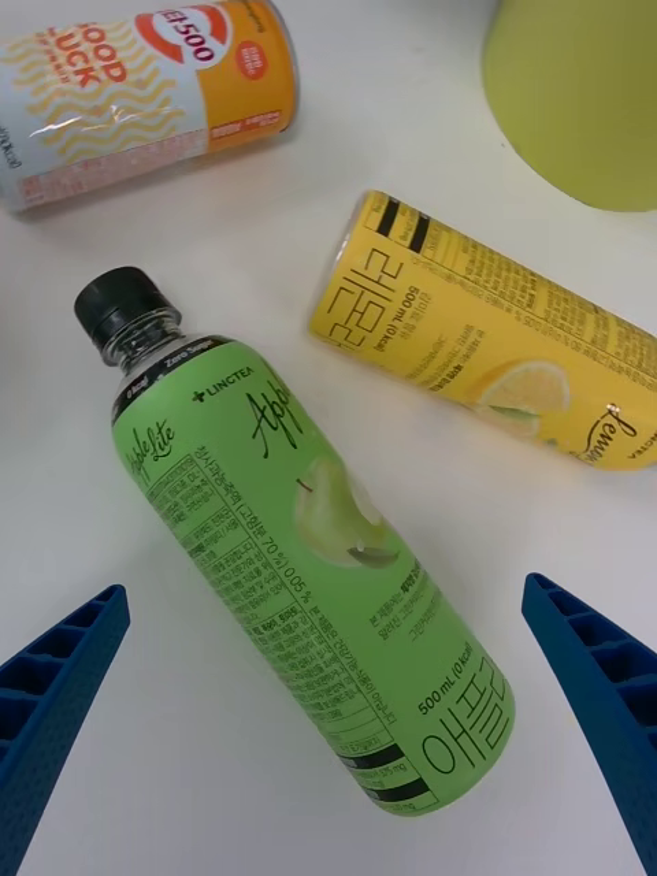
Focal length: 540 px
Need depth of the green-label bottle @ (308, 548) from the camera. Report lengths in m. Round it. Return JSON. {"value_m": 0.16}
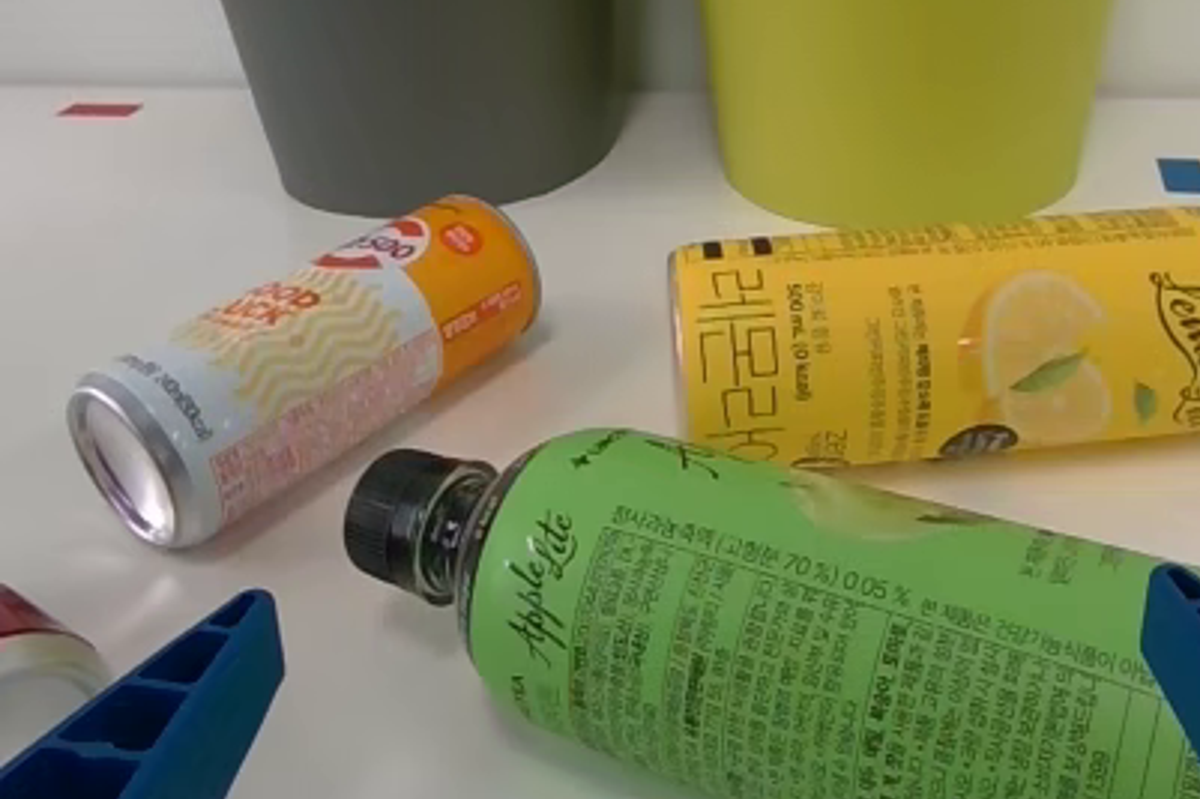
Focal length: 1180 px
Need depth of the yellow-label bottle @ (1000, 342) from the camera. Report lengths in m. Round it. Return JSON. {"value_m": 0.30}
